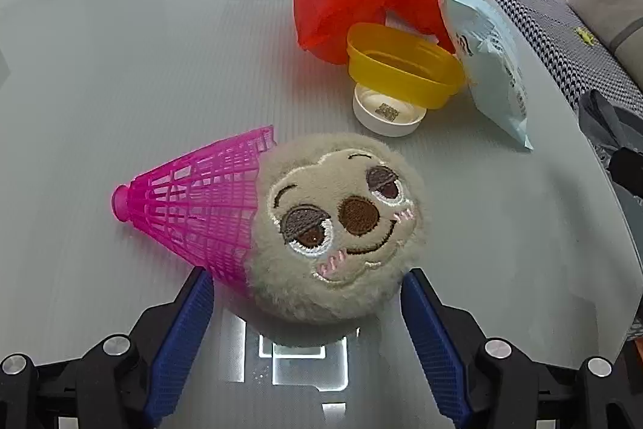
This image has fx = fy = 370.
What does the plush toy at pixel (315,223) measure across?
About 8.2 centimetres.

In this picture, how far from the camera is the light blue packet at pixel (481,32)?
About 15.8 centimetres.

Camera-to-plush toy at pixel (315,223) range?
About 11.2 centimetres.

